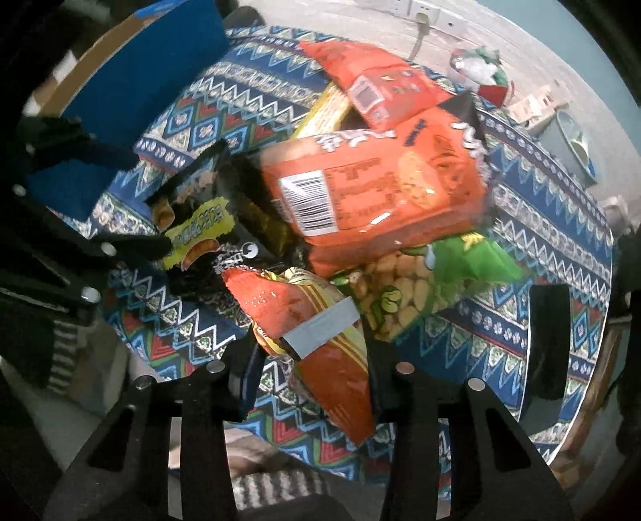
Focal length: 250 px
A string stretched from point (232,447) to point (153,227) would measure 291mm.
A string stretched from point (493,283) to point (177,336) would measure 228mm.
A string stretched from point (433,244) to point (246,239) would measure 113mm.
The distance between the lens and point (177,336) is 159mm.
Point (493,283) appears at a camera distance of 132mm.
